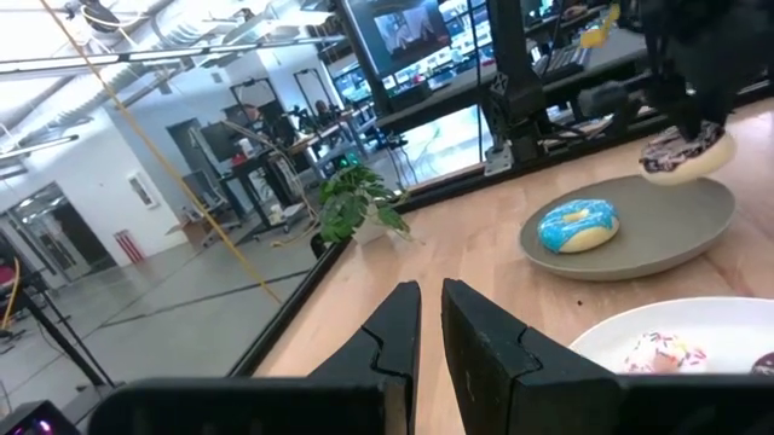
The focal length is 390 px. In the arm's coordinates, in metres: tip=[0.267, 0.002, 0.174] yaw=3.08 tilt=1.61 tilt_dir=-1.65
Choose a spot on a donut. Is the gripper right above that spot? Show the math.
Donut: at (683, 152)
Where the gripper would land: below the picture
Gap right in the picture ≈ 0.246 m
Gap up in the picture ≈ 0.270 m
Picture right, in the arm's axes = (cos(yaw), sin(yaw)) = (cos(3.08), sin(3.08)) = (-0.998, 0.062)
Picture up, in the arm's axes = (-sin(yaw), cos(yaw)) = (-0.062, -0.998)
Move = gap right * picture right + gap up * picture up = 0.246 * (-0.998, 0.062) + 0.270 * (-0.062, -0.998) = (-0.262, -0.254) m
Target = tip + move = (0.267, 0.002) + (-0.262, -0.254) = (0.005, -0.252) m
Distance to move = sqrt((-0.262)^2 + (-0.254)^2) = 0.365 m
Lined up (within 0.02 m)? 0.365 >= 0.02, so no
